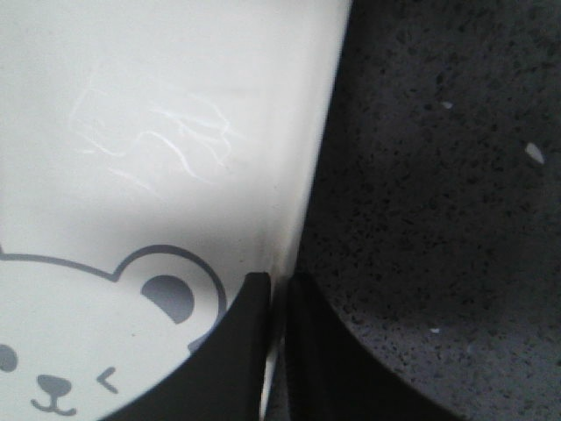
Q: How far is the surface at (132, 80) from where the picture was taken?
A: about 0.13 meters
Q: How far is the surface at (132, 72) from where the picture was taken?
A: about 0.13 meters
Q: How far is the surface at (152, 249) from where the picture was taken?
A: about 0.14 meters
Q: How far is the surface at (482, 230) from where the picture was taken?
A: about 0.14 meters
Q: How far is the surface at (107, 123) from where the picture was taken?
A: about 0.13 meters
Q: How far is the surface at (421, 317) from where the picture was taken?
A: about 0.15 meters
